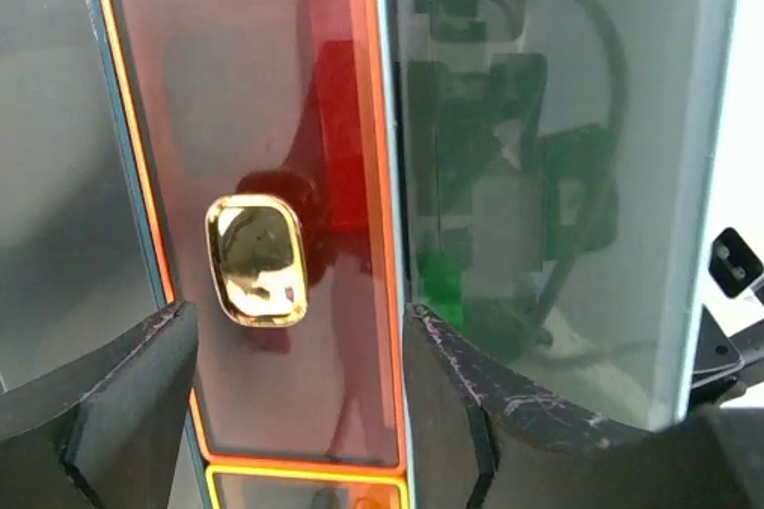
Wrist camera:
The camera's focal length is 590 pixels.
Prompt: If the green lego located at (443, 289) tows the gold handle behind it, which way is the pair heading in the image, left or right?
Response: Right.

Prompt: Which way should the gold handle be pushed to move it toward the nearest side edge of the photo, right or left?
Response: Left.

